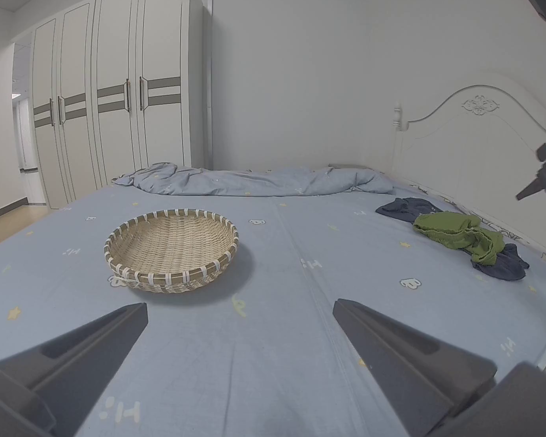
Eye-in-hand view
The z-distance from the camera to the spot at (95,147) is 114.0 centimeters.
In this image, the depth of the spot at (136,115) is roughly 111.5 centimeters.
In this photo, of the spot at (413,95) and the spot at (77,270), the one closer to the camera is the spot at (77,270).
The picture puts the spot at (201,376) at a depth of 21.0 centimeters.
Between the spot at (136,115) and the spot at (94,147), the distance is 45.2 centimeters.
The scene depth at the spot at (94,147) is 113.4 centimeters.
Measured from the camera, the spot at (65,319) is 21.5 centimeters away.
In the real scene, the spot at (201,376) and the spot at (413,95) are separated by 178.4 centimeters, point to point.
